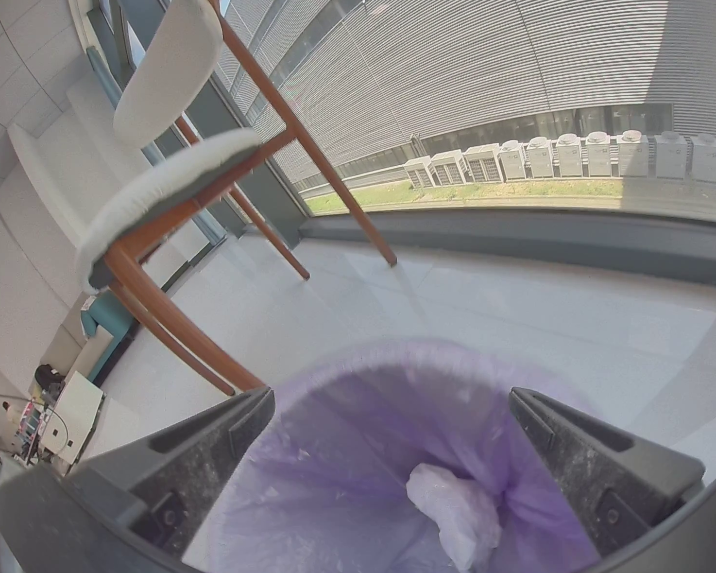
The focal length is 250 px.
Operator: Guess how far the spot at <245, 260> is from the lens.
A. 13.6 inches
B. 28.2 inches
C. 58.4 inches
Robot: C. 58.4 inches
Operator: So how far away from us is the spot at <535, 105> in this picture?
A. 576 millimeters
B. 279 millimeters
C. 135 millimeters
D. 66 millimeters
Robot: B. 279 millimeters
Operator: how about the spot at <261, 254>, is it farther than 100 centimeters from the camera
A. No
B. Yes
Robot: B. Yes
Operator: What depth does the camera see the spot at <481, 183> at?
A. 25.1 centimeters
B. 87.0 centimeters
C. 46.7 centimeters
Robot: C. 46.7 centimeters
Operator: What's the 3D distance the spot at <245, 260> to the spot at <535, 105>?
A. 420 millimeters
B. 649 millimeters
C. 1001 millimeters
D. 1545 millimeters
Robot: D. 1545 millimeters
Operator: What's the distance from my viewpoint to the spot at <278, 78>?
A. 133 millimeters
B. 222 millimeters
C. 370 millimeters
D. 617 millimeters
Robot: D. 617 millimeters
